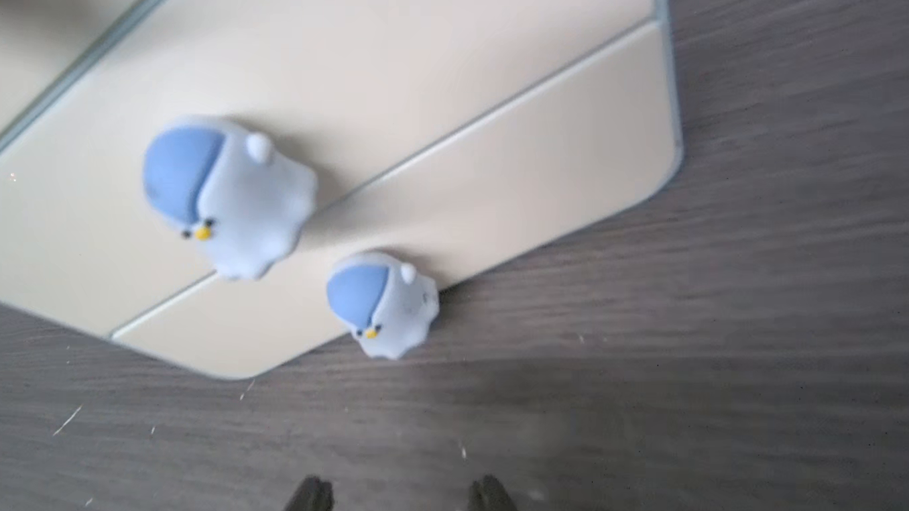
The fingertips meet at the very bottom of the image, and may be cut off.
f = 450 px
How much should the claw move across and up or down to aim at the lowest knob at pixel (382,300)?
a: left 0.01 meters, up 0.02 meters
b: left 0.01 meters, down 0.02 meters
a
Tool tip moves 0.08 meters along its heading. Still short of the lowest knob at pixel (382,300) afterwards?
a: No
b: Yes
a
